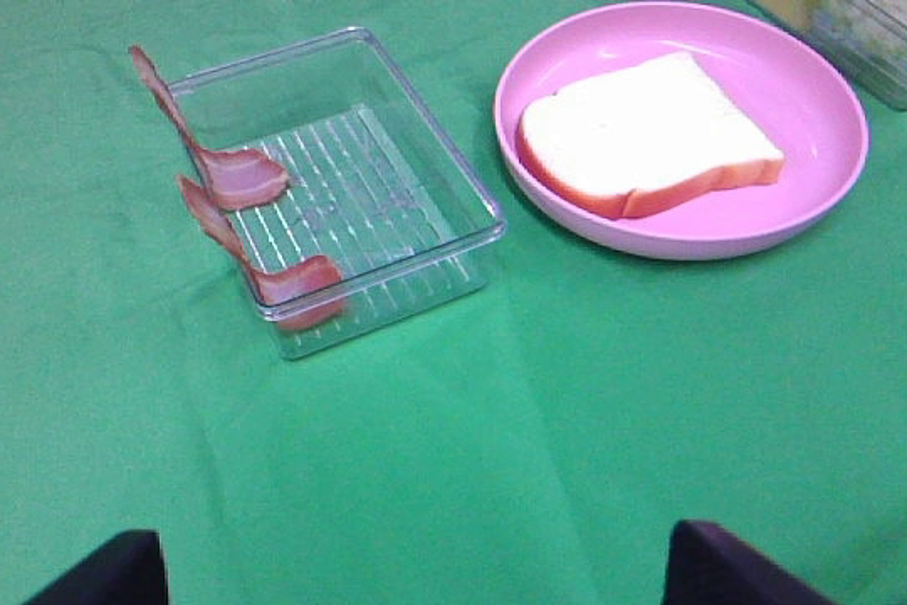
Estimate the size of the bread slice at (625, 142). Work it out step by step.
Physical span ≈ 12.9 cm
Edge pixels: (528, 168), (740, 112)
Span in the image = √((740 − 528)² + (168 − 112)²) = 219 px
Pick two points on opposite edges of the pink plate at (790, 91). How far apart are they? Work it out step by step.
Physical span ≈ 20.7 cm
Edge pixels: (495, 119), (867, 141)
Span in the image = √((867 − 495)² + (141 − 119)²) = 373 px
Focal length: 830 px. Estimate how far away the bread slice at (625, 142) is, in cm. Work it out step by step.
Distance from the camera = focal length × physical span / span in the image = 830 × 12.9 / 219 = 48.9 cm
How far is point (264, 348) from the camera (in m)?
0.43
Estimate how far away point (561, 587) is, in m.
0.35
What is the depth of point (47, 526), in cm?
37.9
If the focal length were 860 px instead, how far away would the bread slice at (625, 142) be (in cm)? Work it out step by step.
Distance from the camera = focal length × physical span / span in the image = 860 × 12.9 / 219 = 50.7 cm
